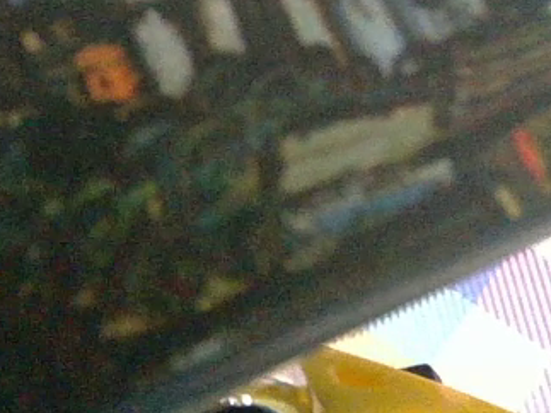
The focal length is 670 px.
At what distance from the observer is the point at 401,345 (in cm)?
79.4

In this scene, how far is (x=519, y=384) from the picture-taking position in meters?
0.761

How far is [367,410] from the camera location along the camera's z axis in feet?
0.249

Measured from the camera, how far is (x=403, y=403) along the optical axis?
0.255 ft
